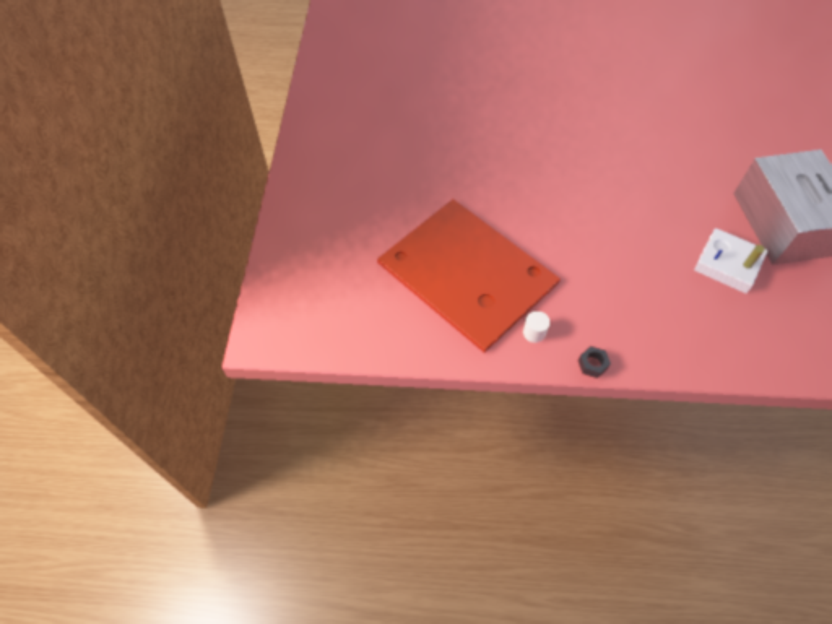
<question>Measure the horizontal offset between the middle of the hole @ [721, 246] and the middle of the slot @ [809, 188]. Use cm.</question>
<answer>11.7 cm</answer>
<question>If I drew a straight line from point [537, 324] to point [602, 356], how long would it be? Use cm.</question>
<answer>8.7 cm</answer>
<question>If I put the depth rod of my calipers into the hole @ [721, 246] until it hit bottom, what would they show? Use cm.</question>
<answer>0.4 cm</answer>
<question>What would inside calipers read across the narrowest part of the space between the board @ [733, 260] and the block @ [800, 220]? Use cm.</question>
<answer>1.0 cm</answer>
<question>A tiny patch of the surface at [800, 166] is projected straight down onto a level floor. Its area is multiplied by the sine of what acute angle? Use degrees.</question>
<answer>89°</answer>
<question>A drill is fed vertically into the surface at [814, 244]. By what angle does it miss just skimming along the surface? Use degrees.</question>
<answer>0°</answer>
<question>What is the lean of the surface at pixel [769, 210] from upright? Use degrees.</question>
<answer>0°</answer>
